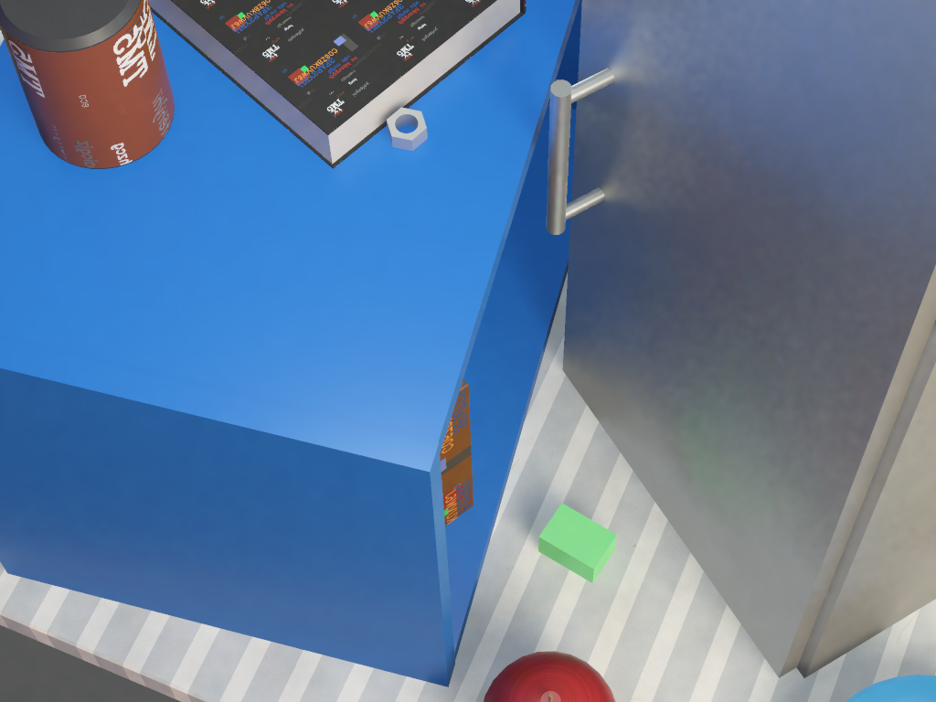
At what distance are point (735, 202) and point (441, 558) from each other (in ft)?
0.867

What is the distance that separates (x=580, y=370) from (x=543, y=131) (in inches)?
8.29

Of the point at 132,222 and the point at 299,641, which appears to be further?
the point at 299,641

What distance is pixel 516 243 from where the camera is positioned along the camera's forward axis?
1357 millimetres

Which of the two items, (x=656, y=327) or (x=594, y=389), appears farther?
(x=594, y=389)

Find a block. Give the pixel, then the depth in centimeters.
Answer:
(577,543), 123.9 centimeters

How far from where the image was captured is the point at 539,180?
4.535ft

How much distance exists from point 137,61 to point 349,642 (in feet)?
1.348

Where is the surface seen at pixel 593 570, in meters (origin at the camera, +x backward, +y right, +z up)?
(-1.233, 0.081, -0.141)

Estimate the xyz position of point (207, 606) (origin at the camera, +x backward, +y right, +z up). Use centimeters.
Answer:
(-121.0, -16.4, -16.1)

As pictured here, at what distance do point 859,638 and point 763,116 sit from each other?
0.479 metres

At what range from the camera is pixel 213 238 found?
1001 millimetres

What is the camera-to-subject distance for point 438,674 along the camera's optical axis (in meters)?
1.203

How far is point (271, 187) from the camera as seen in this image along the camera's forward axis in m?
1.015

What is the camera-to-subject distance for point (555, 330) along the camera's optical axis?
4.403ft

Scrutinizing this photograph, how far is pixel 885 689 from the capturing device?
118.0 cm

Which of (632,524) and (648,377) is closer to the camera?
(648,377)

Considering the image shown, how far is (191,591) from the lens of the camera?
1193 mm
